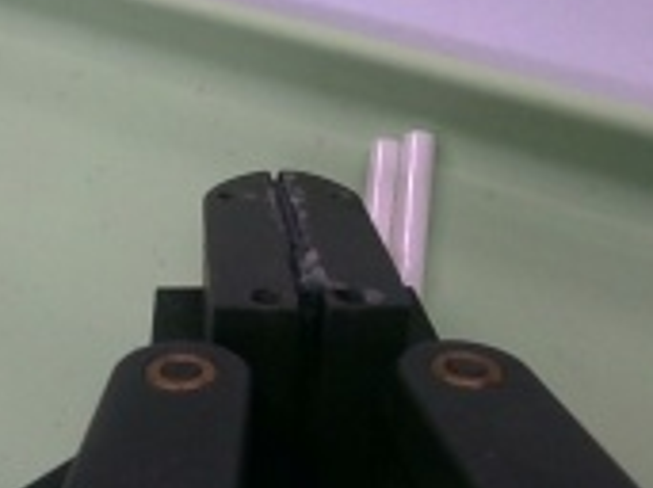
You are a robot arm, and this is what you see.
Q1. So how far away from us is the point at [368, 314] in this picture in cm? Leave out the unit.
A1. 7.9

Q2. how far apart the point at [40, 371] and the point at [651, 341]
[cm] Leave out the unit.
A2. 8.0

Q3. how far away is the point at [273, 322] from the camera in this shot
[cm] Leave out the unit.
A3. 7.9

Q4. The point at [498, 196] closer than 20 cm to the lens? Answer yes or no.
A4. Yes.

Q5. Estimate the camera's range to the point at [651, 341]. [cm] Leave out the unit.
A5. 9.8

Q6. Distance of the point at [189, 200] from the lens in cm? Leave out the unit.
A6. 11.8

